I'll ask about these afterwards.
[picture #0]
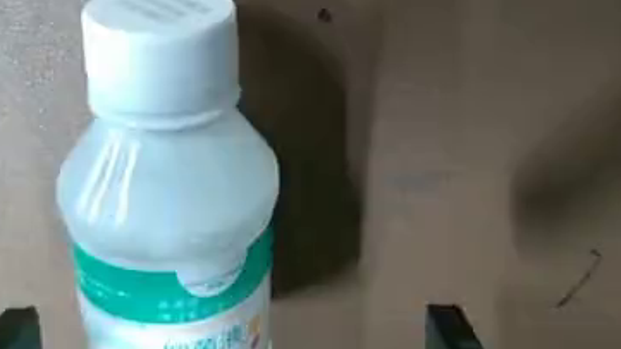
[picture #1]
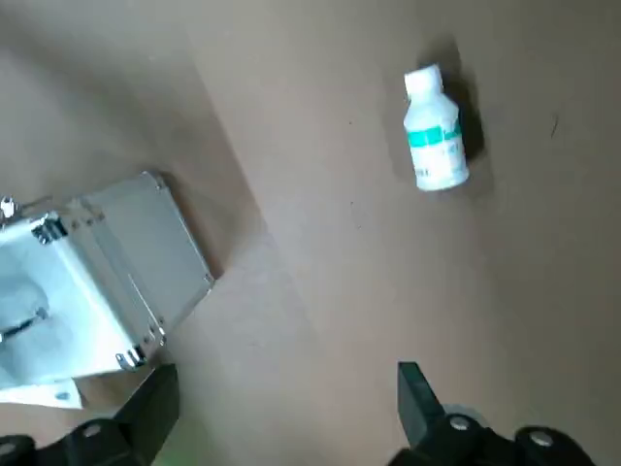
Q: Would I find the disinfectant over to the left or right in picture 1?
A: right
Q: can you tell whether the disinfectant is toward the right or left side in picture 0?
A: left
